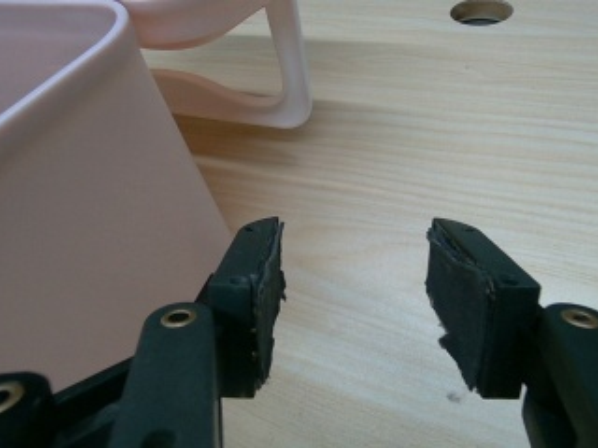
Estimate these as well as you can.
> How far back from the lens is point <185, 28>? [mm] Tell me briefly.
From the viewpoint of this photo, point <185, 28> is 162 mm away.
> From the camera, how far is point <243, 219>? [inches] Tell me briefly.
From the lens, point <243, 219> is about 9.2 in away.
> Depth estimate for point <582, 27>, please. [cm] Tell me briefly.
Point <582, 27> sits 28.9 cm from the camera.
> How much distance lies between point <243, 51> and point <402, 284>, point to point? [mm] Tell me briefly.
Measured in 3D, the distance from point <243, 51> to point <402, 284> is 270 mm.
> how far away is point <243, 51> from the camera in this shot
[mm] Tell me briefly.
The range from the camera to point <243, 51> is 362 mm.
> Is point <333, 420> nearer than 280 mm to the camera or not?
Yes.
